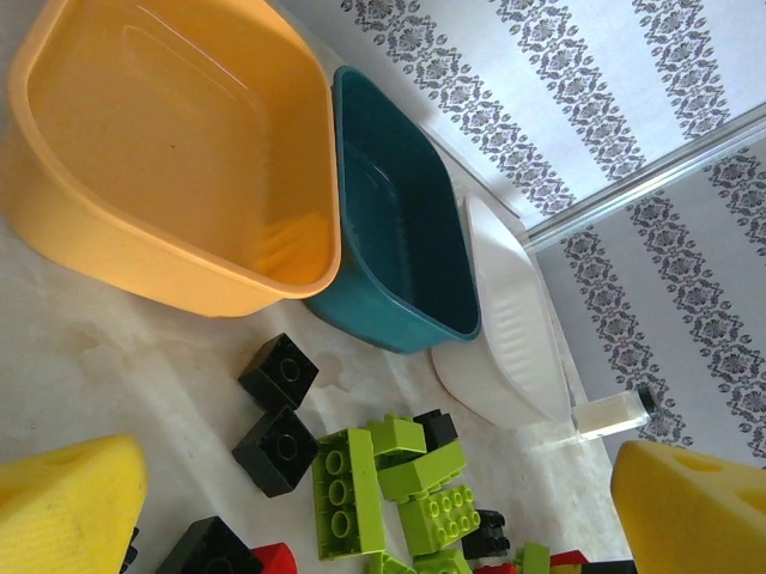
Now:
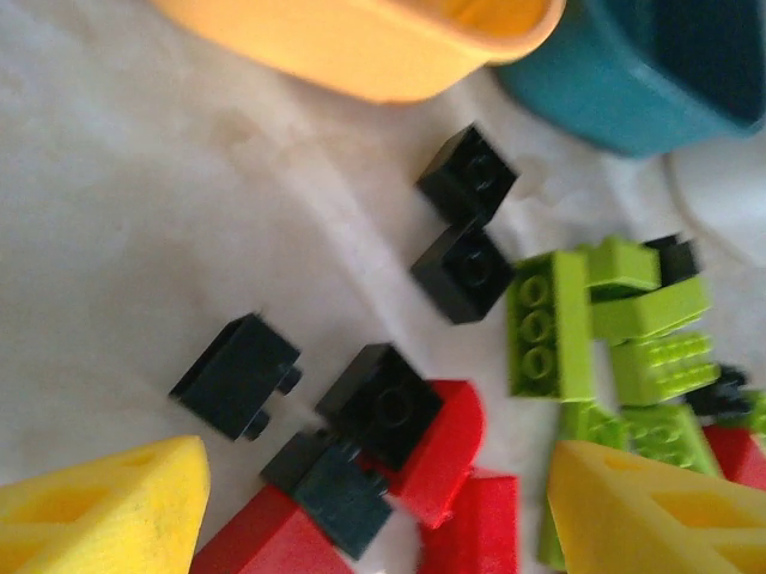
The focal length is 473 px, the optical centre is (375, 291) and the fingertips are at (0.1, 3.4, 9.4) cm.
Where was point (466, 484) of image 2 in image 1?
out of view
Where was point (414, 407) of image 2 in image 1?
[238, 573]
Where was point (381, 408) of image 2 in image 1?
out of view
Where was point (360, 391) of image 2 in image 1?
[189, 564]
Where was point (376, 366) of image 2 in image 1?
[204, 538]
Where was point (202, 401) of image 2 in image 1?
out of view
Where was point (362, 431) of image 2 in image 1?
out of view
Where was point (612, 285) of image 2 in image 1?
[395, 452]
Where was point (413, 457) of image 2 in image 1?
out of view
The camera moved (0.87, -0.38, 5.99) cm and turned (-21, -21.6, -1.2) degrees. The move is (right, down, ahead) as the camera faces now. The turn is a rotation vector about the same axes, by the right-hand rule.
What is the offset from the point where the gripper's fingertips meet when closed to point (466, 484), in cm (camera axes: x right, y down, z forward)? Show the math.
In image 1: out of view, so can't triangulate
Estimated depth ≈ 16.7 cm
Right of the camera = (x - centre x) * depth / focal length = (466 - 375) * 16.7 / 473 = 3.2 cm
Down from the camera = (y - centre y) * depth / focal length = (484 - 291) * 16.7 / 473 = 6.8 cm
From the fingertips = (right, down, depth) - fingertips = (3.2, 6.8, 16.7) - (0.1, 3.4, 9.4) = (3.1, 3.4, 7.3) cm
Between the fingers? no
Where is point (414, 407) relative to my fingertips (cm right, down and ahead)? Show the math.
In image 1: (238, 573)
Lens distortion: too large to triangulate
Estimated depth ≈ 16.4 cm
Right of the camera = (x - centre x) * depth / focal length = (414 - 375) * 16.4 / 473 = 1.4 cm
Down from the camera = (y - centre y) * depth / focal length = (407 - 291) * 16.4 / 473 = 4.0 cm
From the fingertips = (right, down, depth) - fingertips = (1.4, 4.0, 16.4) - (0.1, 3.4, 9.4) = (1.3, 0.6, 7.0) cm
Between the fingers? no
